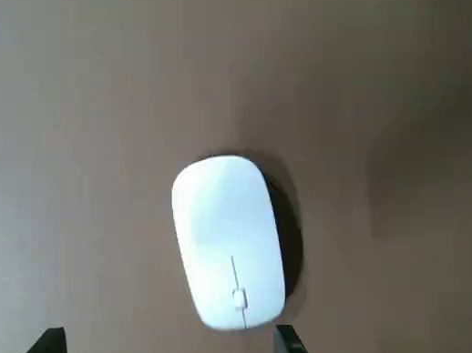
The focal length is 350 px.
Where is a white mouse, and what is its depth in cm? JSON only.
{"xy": [220, 199], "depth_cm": 20.8}
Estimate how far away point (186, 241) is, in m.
0.213
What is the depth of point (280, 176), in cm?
22.1
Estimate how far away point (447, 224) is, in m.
0.224
